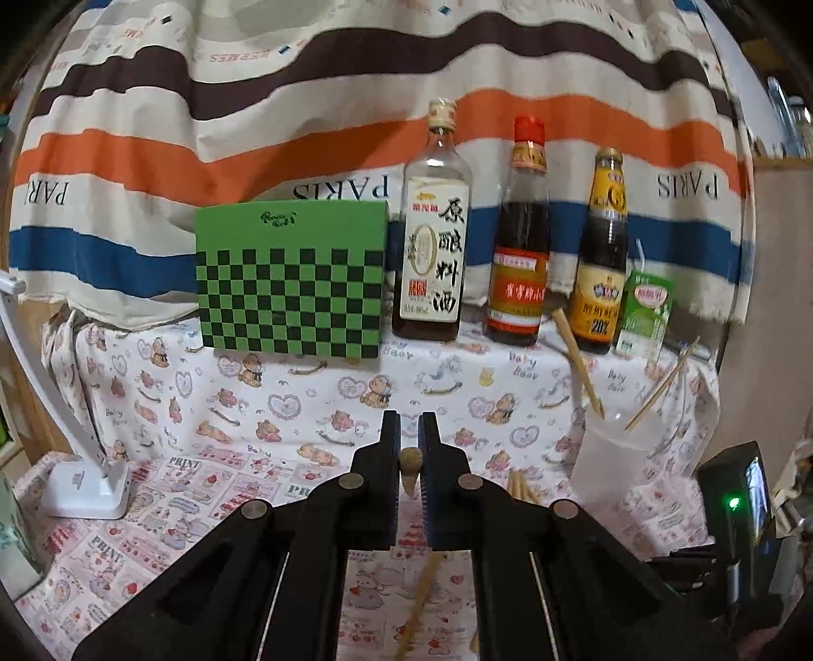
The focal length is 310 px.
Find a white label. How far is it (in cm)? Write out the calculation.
Position in the image: (436, 212)
Edges: (404, 248), (464, 251)
Size in the image = sqrt((464 - 404)**2 + (251 - 248)**2) = 60 px
Real size ~ 5.7 cm
Depth = focal length * real size / size in the image = 310 * 5.7 / 60 = 29.4 cm
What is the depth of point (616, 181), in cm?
25.7
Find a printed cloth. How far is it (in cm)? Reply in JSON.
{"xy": [331, 99], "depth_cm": 25.0}
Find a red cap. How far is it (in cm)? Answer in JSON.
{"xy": [529, 129], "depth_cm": 25.8}
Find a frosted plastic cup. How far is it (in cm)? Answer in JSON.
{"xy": [611, 457], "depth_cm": 24.6}
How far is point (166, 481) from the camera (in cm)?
25.3
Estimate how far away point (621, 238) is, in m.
0.27
